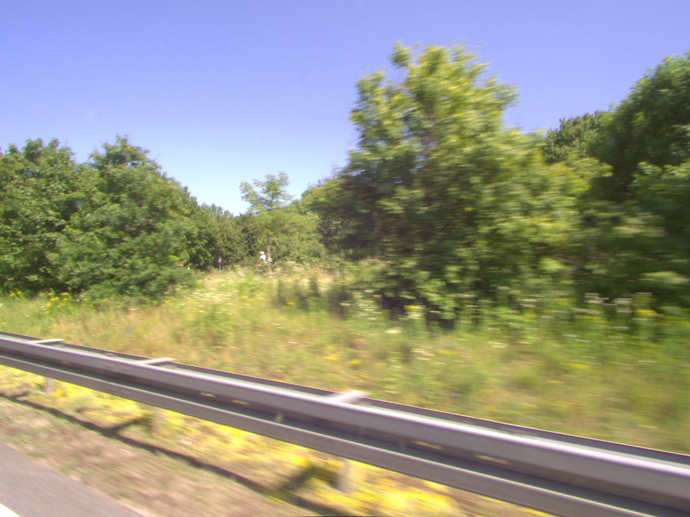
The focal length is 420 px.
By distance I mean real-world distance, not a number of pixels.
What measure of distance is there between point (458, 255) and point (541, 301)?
135 cm

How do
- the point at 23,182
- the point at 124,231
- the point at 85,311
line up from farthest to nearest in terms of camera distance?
the point at 23,182, the point at 124,231, the point at 85,311

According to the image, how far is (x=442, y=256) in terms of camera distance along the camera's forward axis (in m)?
7.06

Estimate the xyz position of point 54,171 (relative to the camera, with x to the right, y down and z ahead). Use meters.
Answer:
(-8.75, -2.51, 12.76)

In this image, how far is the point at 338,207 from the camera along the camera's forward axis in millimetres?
7942

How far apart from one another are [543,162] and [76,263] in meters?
11.4

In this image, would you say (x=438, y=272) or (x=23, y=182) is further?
(x=23, y=182)

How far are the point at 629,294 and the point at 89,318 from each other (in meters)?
10.1

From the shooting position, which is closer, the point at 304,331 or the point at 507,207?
the point at 507,207

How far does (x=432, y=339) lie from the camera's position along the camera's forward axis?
19.3ft

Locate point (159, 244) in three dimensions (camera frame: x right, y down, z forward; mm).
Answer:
(-4820, -337, 10962)

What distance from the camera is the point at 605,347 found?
16.7 feet

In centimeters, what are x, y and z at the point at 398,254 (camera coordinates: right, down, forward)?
(92, -7, 724)

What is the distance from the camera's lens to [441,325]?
21.9 ft

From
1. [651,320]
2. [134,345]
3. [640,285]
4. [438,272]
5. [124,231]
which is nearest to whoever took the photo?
[651,320]

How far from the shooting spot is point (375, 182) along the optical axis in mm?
7680

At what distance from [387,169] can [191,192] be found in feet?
210

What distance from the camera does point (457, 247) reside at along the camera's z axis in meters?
6.62

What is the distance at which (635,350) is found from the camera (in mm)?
4851

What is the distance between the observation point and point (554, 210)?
20.8ft

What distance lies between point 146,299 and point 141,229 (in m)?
2.46

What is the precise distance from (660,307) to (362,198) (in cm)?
525

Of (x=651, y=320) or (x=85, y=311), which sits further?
(x=85, y=311)
